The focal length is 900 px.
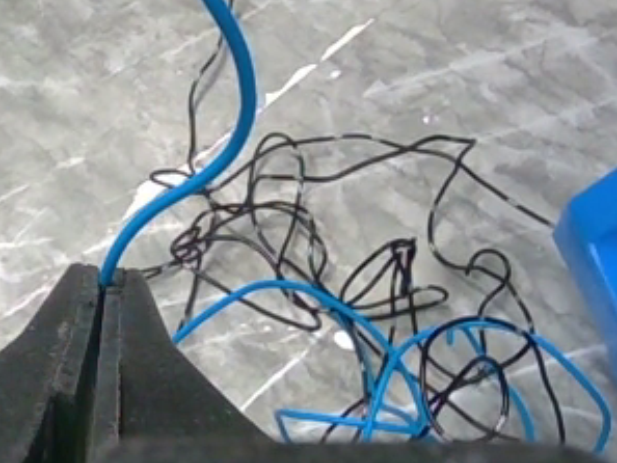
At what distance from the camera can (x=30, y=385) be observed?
0.090 meters

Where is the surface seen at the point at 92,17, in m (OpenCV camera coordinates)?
(-0.087, -0.087, 0.352)

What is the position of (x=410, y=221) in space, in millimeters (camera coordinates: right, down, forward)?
(32, -4, 314)

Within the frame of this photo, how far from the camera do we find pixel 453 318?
0.303 metres

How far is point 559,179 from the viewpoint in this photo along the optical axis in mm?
313

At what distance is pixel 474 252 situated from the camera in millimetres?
309

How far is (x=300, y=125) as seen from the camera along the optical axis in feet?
1.077

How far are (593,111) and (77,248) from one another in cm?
18.3

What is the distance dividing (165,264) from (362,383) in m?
0.078

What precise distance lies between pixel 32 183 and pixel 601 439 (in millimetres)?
209

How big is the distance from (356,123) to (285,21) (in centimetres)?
5.0

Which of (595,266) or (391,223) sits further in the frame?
(391,223)

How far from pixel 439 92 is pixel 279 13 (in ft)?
0.221

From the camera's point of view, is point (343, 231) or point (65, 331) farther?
point (343, 231)

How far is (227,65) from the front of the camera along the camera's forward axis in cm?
33.9

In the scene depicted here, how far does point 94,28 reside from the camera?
0.350m

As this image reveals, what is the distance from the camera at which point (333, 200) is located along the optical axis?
12.55 inches

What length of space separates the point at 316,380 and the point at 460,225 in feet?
0.229

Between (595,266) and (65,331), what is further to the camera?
(595,266)

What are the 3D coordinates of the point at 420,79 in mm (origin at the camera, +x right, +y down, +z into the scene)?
(38, -54, 328)

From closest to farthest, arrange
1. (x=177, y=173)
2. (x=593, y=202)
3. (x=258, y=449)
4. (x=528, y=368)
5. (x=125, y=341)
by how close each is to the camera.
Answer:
(x=258, y=449) < (x=125, y=341) < (x=593, y=202) < (x=528, y=368) < (x=177, y=173)

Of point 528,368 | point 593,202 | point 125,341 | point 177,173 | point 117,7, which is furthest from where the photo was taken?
point 117,7

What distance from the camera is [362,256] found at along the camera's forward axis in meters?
0.312
